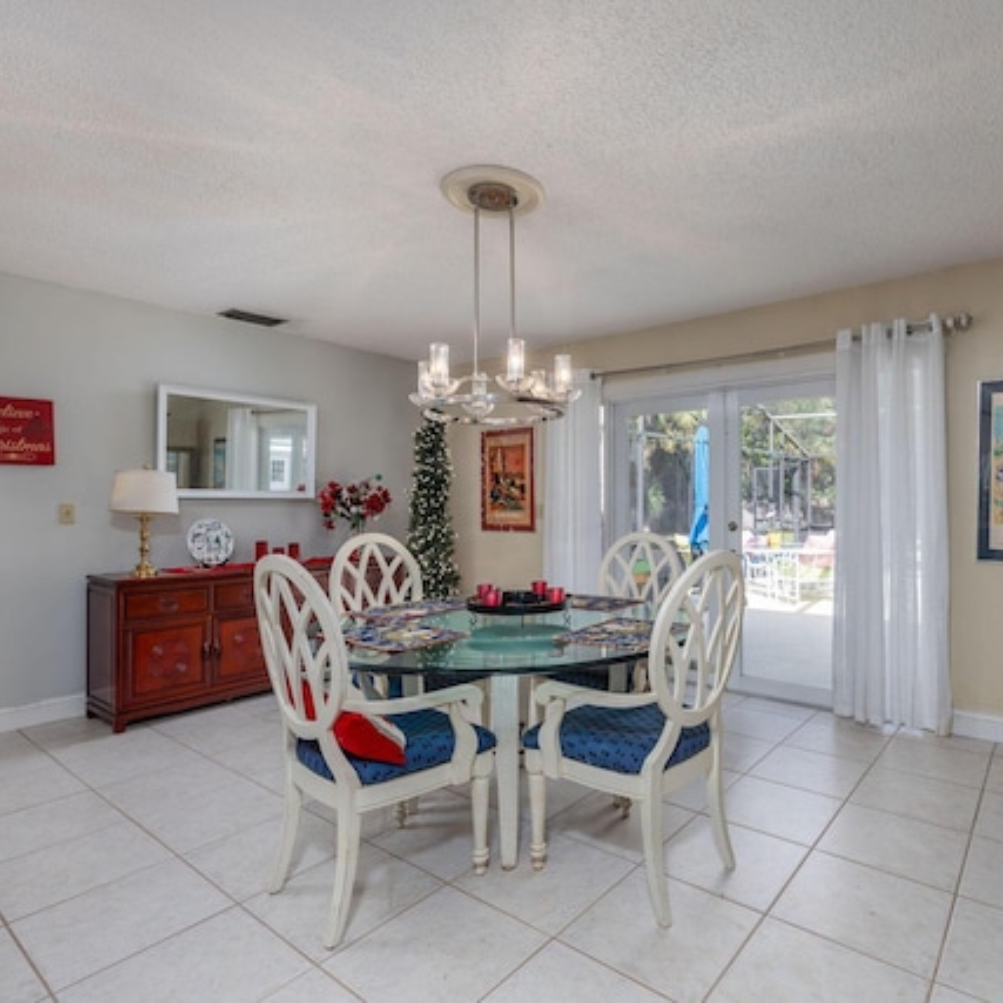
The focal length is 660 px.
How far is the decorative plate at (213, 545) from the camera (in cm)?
421.5
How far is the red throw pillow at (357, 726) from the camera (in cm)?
195.4
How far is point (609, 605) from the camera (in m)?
3.050
